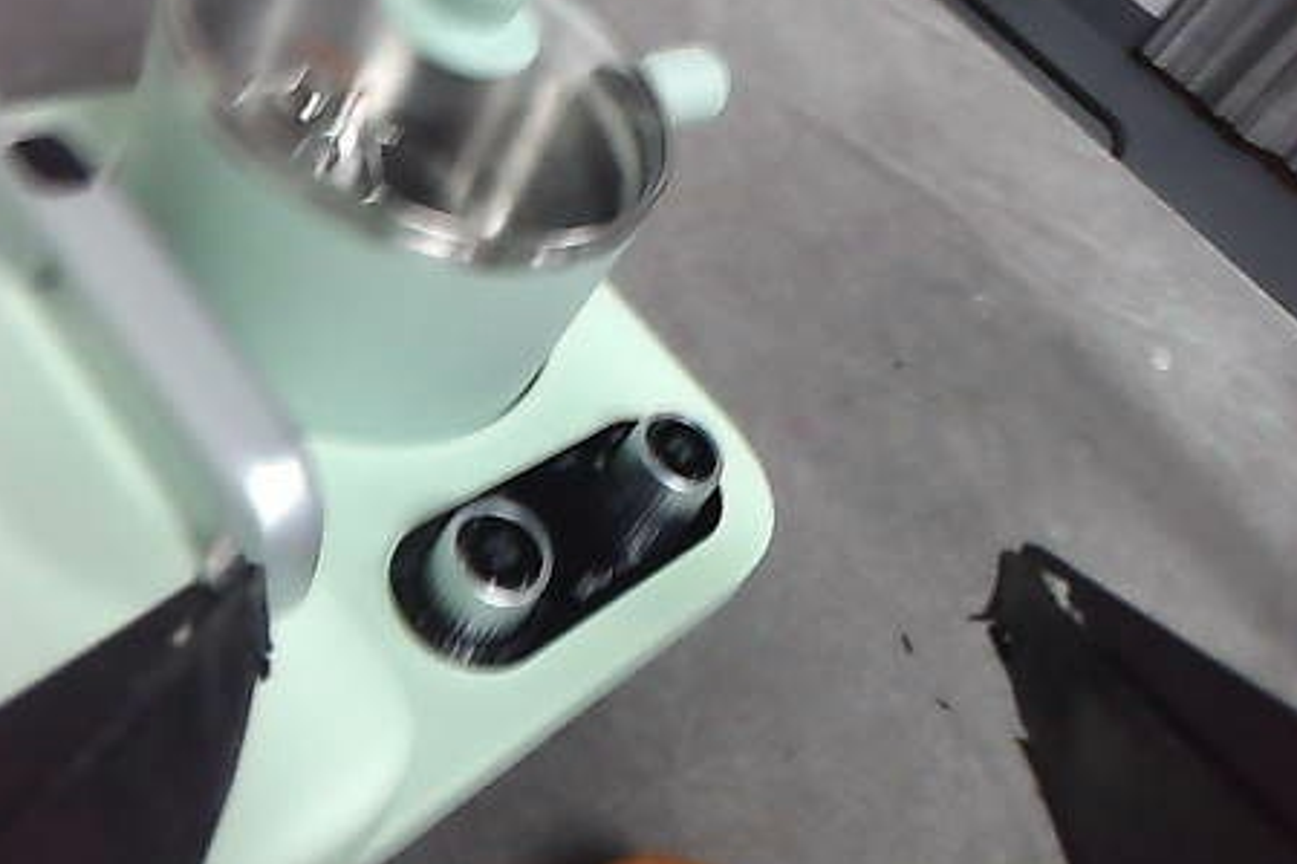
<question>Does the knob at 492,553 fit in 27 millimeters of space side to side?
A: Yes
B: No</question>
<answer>B</answer>
